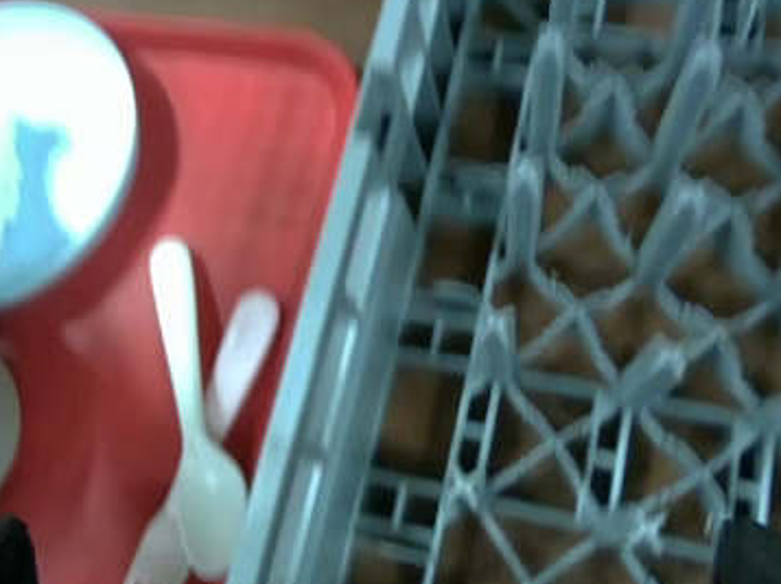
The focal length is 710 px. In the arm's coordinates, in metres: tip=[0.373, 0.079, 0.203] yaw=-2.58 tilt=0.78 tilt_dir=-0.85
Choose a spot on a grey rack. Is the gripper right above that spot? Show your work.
Grey rack: at (731, 228)
Going straight down, the gripper lands at: (451, 545)
Error right in the picture ≈ 0.119 m
Error up in the picture ≈ 0.123 m
Picture right, in the arm's axes = (cos(yaw), sin(yaw)) = (cos(-2.58), sin(-2.58)) = (-0.846, -0.533)
Picture up, in the arm's axes = (-sin(yaw), cos(yaw)) = (0.533, -0.846)
Move = error right × picture right + error up × picture up = 0.119 × (-0.846, -0.533) + 0.123 × (0.533, -0.846) = (-0.035, -0.167) m
Goal = tip + move = (0.373, 0.079) + (-0.035, -0.167) = (0.338, -0.088) m
Distance to move = √((-0.035)² + (-0.167)²) = 0.171 m
Lined up (within 0.02 m)? 0.171 ≥ 0.02, so no
